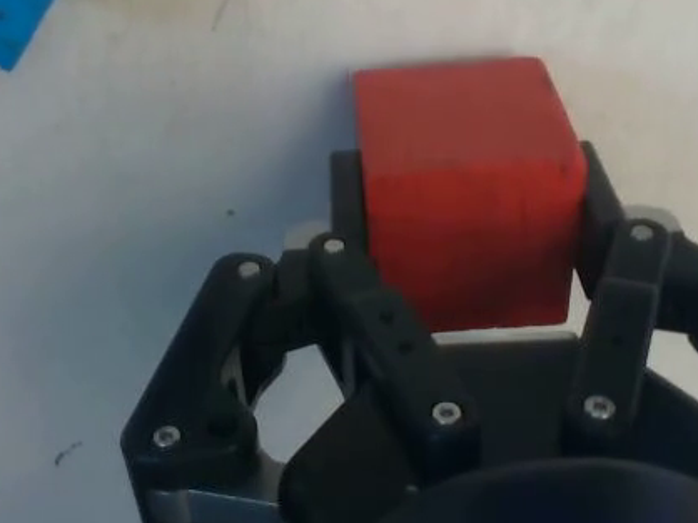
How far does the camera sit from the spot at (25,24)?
approx. 212 millimeters
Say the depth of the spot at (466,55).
approx. 276 millimeters
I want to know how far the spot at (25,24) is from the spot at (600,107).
approx. 157 millimeters
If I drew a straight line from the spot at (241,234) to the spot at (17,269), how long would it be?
approx. 69 millimeters
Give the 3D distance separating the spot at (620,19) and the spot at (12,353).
approx. 210 millimeters
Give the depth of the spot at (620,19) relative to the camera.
approx. 274 millimeters
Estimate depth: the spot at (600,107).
approx. 289 millimeters
